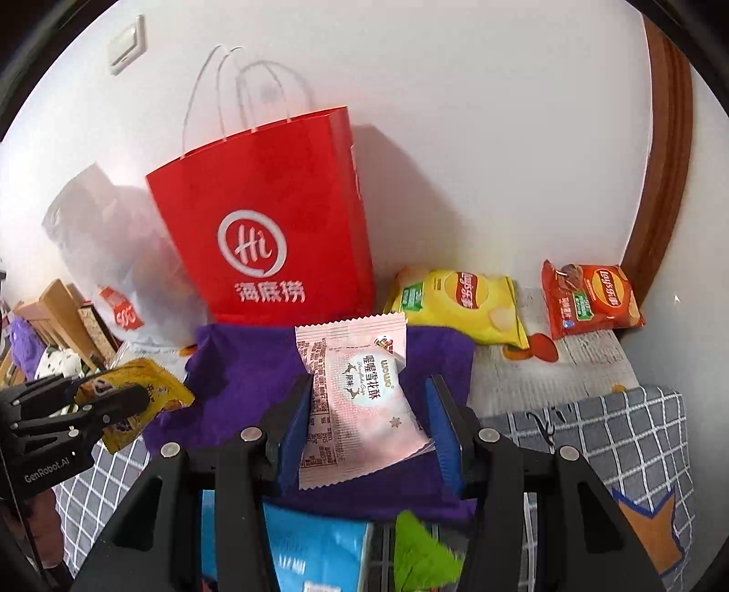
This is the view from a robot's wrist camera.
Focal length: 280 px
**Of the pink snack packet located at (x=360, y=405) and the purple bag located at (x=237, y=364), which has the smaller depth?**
The pink snack packet.

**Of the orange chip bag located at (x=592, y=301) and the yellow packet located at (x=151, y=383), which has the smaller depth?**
The yellow packet.

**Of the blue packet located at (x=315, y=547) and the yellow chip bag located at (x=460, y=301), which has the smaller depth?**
The blue packet.

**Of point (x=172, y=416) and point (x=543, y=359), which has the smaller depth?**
Point (x=172, y=416).

